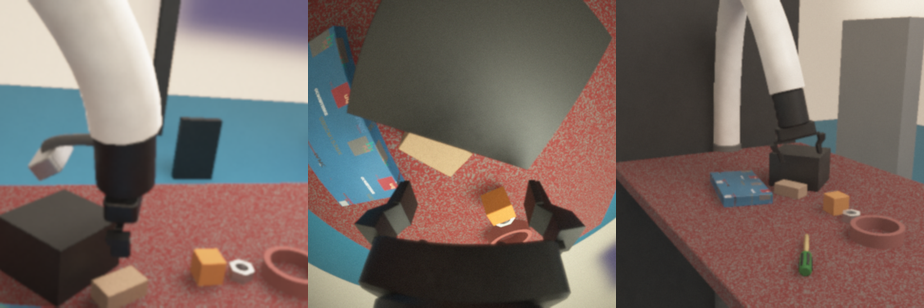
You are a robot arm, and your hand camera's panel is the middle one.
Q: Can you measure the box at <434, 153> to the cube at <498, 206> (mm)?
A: Around 118 millimeters.
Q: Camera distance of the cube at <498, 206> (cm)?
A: Approximately 22.1 centimeters.
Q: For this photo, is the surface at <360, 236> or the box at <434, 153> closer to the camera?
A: Closer: the box at <434, 153>
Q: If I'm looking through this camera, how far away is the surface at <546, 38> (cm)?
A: Somewhere near 6.5 centimeters.
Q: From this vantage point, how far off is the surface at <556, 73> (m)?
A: Somewhere near 0.077 meters.
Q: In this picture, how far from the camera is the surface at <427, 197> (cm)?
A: About 23.6 centimeters.
